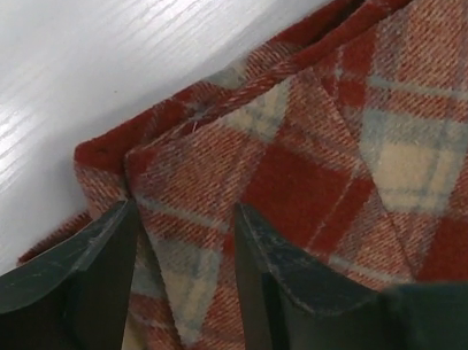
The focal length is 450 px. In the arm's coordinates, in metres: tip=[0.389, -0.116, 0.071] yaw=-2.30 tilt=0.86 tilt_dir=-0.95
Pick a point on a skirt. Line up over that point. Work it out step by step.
Skirt: pixel (382, 144)
Spot straight below the gripper: (164, 194)
Error right in the image ~ 0.086 m
Error up in the image ~ 0.019 m
Image right, in the arm's axes = (cos(yaw), sin(yaw)) = (cos(-2.30), sin(-2.30)) = (-0.666, -0.746)
Image up, in the arm's axes = (-sin(yaw), cos(yaw)) = (0.746, -0.666)
Move = error right * image right + error up * image up = 0.086 * (-0.666, -0.746) + 0.019 * (0.746, -0.666) = (-0.043, -0.077) m
New position = tip + move = (0.389, -0.116) + (-0.043, -0.077) = (0.346, -0.193) m
Distance to move = sqrt((-0.043)**2 + (-0.077)**2) = 0.088 m
Lined up to begin with (within 0.02 m)? 0.088 >= 0.02, so no
